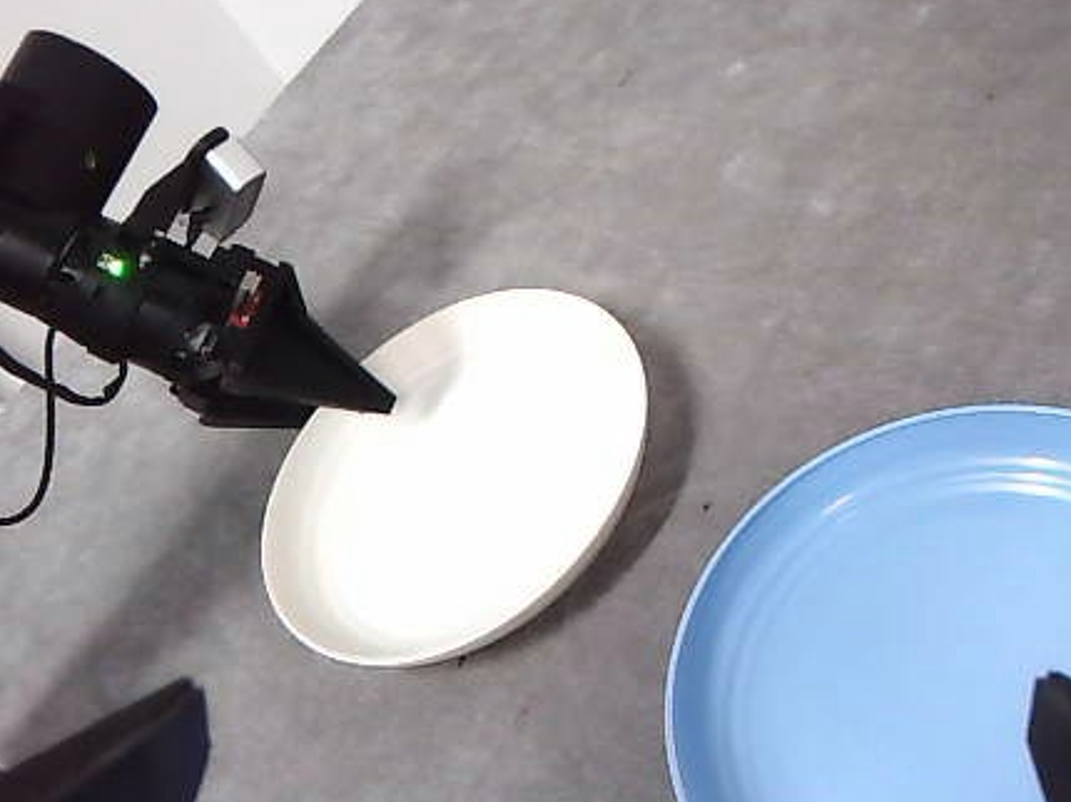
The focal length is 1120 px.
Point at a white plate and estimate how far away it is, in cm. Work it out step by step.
Pixel: (434, 521)
Edge pixels: (306, 641), (614, 319)
Apparent size = √((614 - 306)² + (641 - 319)²) = 446 px
Physical size ≈ 19.3 cm
Distance from the camera = focal length × physical size / apparent size = 1120 × 19.3 / 446 = 48.5 cm
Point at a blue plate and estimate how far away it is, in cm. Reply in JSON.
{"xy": [965, 551], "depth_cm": 39.1}
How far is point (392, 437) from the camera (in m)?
0.555
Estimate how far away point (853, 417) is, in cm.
45.0
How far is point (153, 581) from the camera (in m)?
0.592
